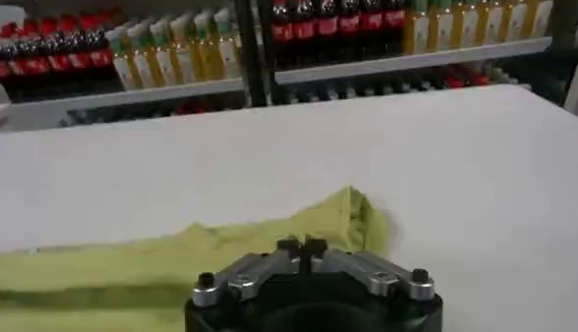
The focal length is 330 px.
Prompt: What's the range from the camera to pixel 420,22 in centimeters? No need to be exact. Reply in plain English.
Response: Estimated at 102 centimeters.

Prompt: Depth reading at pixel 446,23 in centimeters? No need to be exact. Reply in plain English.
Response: 102 centimeters from the camera.

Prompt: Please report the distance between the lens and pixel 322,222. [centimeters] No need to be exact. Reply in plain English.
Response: Roughly 31 centimeters from the viewpoint.

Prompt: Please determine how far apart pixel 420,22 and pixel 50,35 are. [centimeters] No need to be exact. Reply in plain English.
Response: Just about 120 centimeters.

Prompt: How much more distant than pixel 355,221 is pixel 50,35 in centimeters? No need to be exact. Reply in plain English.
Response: Roughly 79 centimeters farther from the camera.

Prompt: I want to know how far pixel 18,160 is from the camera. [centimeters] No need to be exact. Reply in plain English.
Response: It's about 55 centimeters away.

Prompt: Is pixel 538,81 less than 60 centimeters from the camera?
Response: no

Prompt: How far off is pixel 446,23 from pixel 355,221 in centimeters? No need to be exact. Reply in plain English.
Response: They're about 99 centimeters apart.

